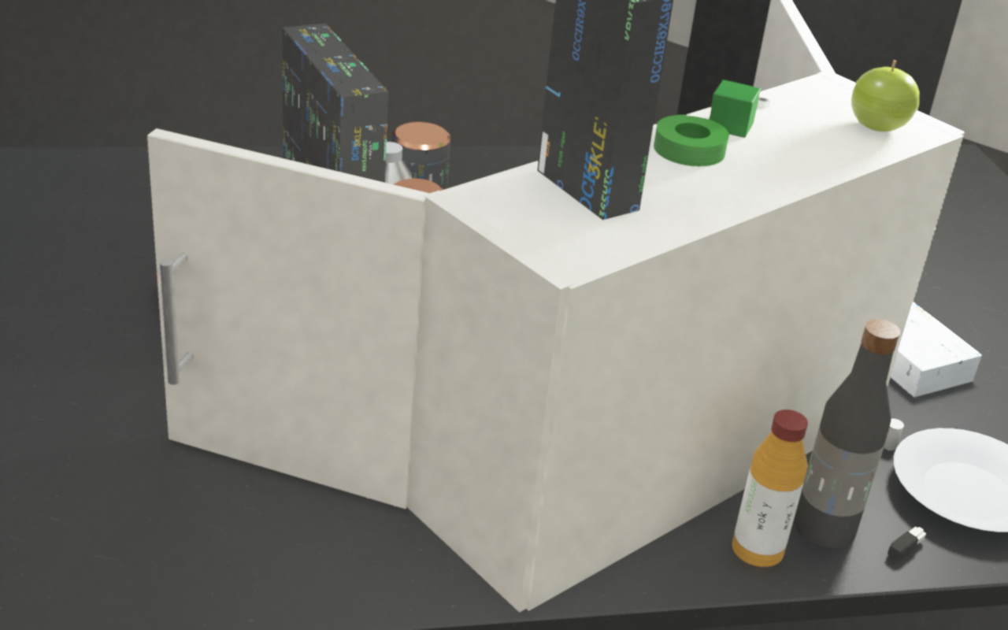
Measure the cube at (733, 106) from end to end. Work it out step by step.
Actual size ≈ 4.6 cm
Endpoints: (728, 132), (739, 83)
Size in the image = sqrt((739 - 728)^2 + (132 - 83)^2) = 50 px
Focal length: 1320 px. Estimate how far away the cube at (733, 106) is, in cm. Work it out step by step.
Depth = focal length * actual size / size in the image = 1320 * 4.6 / 50 = 121.4 cm
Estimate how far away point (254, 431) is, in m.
1.256
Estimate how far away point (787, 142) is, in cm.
121.2
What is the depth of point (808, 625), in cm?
204.0
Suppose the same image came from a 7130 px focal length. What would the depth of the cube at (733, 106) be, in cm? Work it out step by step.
Depth = focal length * actual size / size in the image = 7130 * 4.6 / 50 = 656.0 cm
